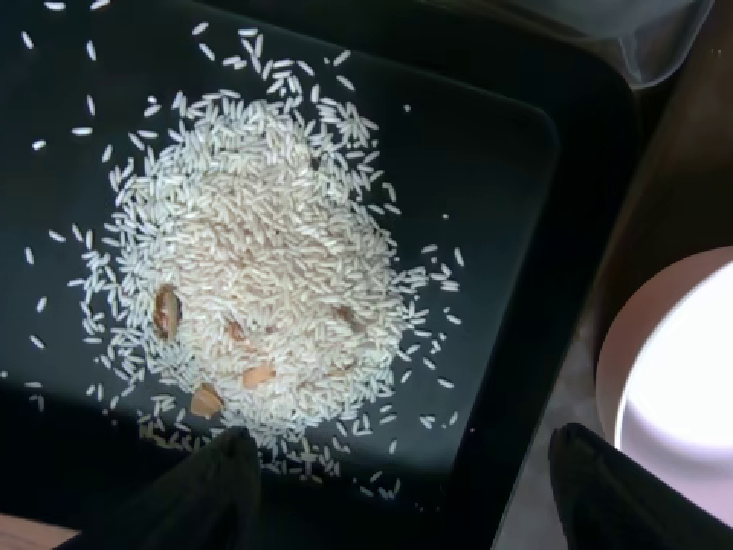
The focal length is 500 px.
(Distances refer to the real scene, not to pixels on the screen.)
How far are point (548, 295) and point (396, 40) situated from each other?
0.100 m

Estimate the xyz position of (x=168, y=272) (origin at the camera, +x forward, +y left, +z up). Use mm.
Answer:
(189, 73, 1)

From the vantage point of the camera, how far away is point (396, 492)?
207 mm

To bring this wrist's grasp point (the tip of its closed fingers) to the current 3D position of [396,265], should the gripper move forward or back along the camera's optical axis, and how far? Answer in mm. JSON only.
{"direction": "forward", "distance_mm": 92}

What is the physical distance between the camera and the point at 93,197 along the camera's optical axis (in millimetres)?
188

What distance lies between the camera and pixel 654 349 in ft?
0.610

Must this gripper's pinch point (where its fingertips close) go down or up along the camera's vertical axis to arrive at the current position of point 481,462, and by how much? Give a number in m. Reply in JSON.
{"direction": "down", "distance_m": 0.041}

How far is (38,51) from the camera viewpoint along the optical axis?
179mm

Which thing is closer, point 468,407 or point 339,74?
point 339,74

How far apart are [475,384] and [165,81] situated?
0.527 ft

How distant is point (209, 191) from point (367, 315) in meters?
0.072

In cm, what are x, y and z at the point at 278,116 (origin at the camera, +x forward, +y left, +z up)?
(17.8, 3.1, 5.6)

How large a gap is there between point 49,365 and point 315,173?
13.0 cm

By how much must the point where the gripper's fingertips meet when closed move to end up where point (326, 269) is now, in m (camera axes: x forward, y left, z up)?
(0.087, 0.020, 0.036)

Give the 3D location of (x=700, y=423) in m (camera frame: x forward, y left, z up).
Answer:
(0.193, -0.138, -0.061)

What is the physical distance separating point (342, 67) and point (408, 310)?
3.59 inches

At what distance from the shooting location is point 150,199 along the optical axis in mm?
186

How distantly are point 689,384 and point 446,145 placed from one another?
13.6cm

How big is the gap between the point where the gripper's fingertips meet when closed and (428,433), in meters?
0.112

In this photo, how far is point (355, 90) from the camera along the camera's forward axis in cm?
17.6

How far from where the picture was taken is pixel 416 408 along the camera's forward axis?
19.9 centimetres

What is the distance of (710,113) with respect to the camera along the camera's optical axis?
17.1 cm

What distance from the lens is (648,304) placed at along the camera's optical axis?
0.526ft
